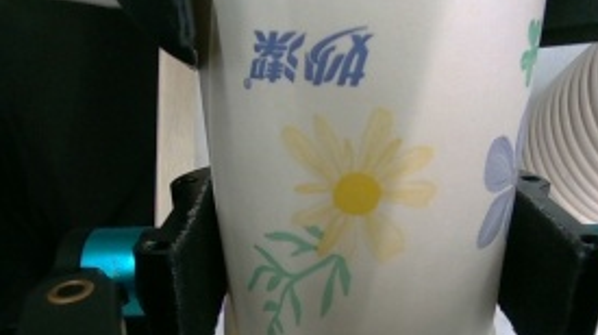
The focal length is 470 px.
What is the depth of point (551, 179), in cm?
17.7
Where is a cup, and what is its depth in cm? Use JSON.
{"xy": [370, 61], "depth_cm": 6.5}
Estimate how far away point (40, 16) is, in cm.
30.8
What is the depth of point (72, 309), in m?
0.067
